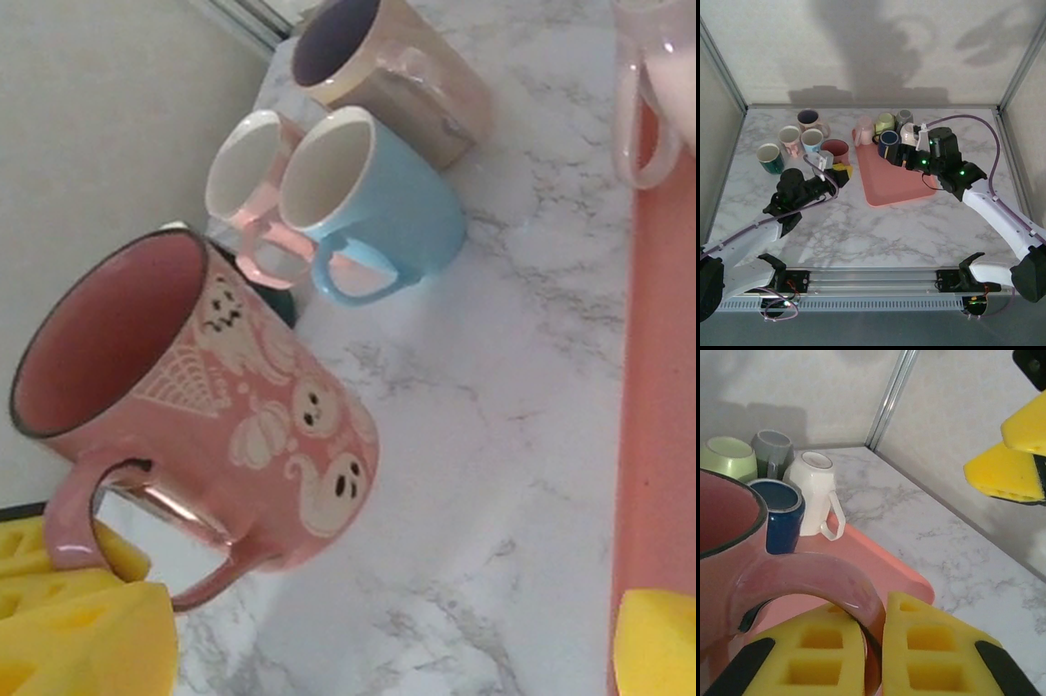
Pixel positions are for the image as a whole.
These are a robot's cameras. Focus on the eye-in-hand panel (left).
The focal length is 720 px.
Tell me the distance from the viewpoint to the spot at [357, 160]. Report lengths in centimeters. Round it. 44 centimeters
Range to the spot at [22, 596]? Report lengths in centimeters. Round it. 20 centimeters
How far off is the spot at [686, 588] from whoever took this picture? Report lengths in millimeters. 299 millimeters
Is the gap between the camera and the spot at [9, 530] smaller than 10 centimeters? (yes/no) no
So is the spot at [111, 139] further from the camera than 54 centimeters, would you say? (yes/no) yes
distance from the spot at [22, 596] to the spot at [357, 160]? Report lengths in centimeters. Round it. 32 centimeters
